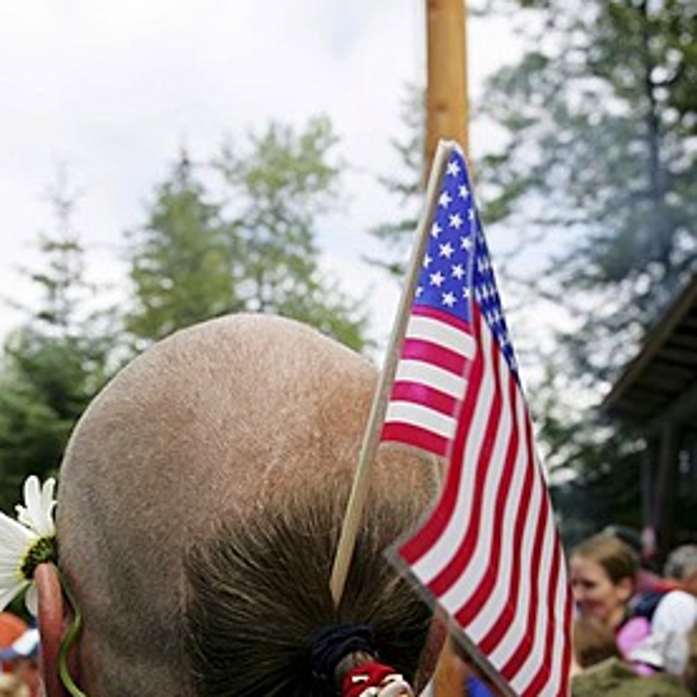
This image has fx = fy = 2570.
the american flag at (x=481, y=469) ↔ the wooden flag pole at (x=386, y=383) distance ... 6.4 cm
